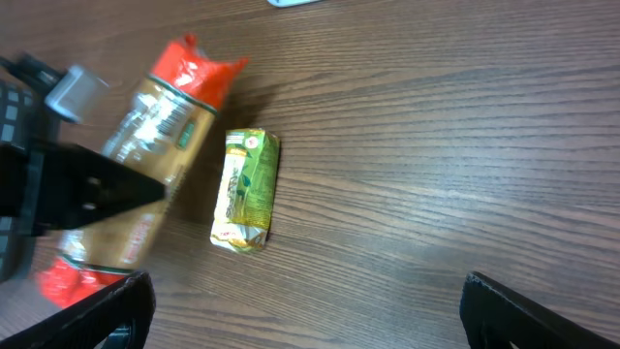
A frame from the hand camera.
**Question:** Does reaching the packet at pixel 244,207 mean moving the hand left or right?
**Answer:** Left

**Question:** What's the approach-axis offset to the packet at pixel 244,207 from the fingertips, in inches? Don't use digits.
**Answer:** Nine inches

